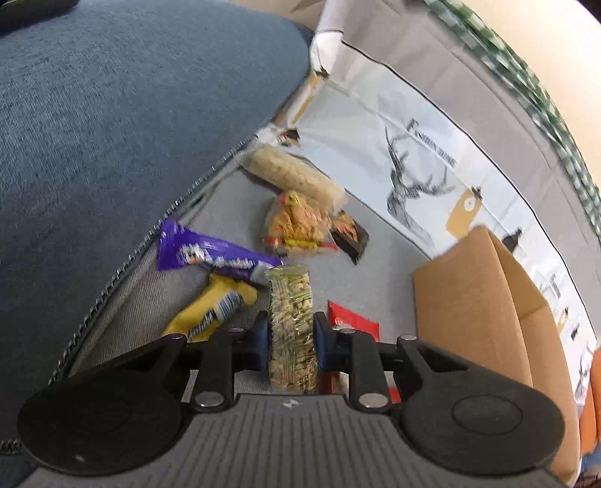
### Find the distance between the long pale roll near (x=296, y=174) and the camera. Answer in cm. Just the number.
29.6

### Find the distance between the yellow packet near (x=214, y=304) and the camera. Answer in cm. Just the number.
18.0

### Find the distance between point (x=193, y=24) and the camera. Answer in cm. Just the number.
12.0

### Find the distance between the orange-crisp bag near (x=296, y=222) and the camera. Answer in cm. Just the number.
24.4

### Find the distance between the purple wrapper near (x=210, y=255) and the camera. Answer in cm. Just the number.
19.4

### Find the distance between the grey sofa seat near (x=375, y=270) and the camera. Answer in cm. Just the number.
33.9

